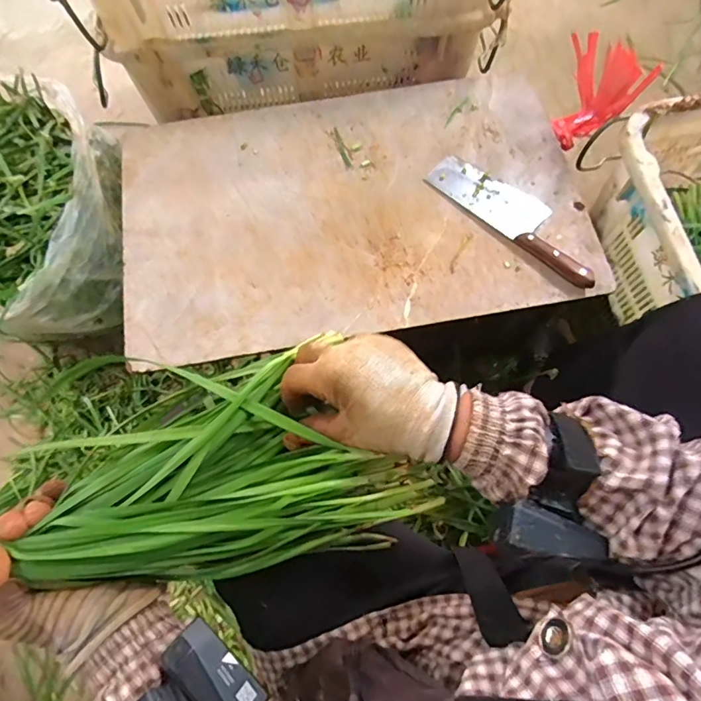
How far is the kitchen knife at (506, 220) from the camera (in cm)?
67.0
